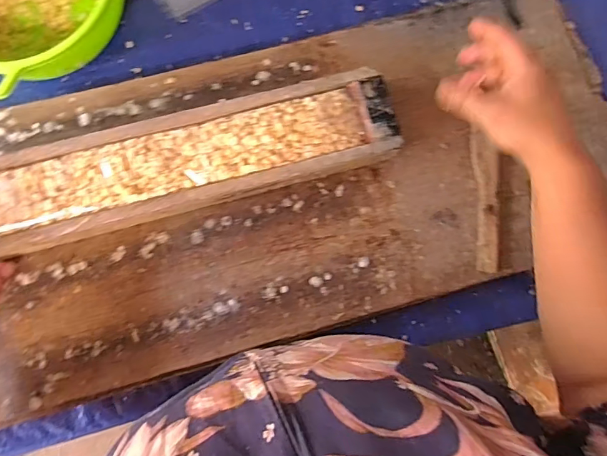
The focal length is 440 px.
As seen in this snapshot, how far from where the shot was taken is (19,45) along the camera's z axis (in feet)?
1.483

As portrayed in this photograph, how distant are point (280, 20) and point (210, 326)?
34.9 cm

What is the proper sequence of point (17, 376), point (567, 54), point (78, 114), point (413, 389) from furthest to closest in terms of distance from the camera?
1. point (567, 54)
2. point (78, 114)
3. point (17, 376)
4. point (413, 389)

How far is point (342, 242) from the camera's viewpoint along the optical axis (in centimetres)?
44.8

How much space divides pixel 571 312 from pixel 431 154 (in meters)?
0.190

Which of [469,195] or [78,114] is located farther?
[469,195]

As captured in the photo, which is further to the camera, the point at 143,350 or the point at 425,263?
the point at 425,263

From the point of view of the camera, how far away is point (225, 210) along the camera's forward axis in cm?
44.0

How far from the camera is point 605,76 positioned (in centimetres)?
57.1

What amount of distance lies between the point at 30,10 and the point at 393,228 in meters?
0.458

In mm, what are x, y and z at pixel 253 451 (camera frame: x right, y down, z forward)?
(-29, 126, 251)

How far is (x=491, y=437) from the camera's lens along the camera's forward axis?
0.242 metres

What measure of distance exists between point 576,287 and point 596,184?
81 mm

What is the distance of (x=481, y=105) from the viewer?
0.384 metres

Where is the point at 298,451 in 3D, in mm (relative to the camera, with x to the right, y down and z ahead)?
(-4, 120, 243)

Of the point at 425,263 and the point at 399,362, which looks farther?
the point at 425,263

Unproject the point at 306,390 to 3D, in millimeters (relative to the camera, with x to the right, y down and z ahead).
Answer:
(0, 97, 270)

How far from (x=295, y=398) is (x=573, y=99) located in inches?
17.92

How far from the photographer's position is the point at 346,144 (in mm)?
429

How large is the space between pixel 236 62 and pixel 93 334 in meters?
0.311

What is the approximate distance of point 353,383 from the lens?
0.902 ft

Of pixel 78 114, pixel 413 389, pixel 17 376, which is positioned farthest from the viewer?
pixel 78 114

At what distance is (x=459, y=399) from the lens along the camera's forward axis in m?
0.270
